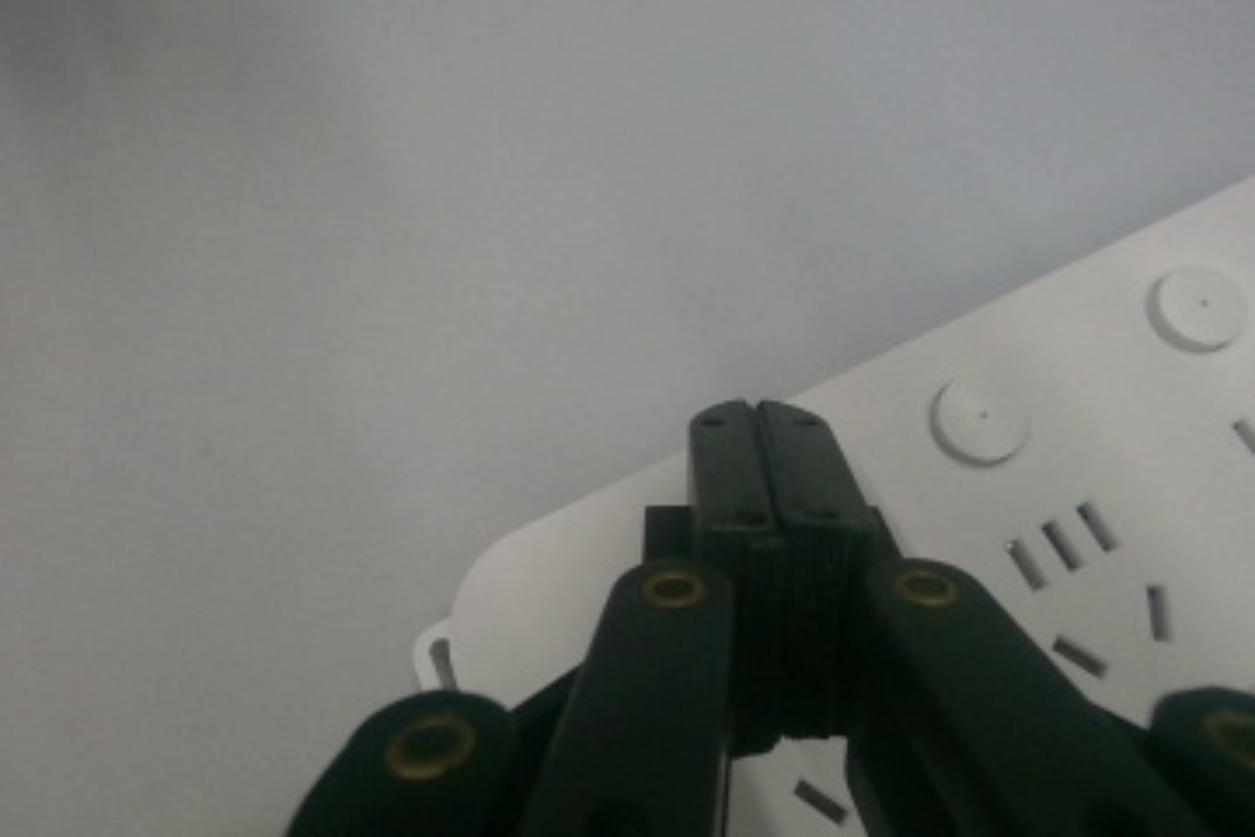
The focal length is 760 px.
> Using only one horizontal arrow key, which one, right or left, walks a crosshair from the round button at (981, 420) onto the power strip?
Right
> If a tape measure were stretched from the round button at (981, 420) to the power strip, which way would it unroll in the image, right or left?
Right
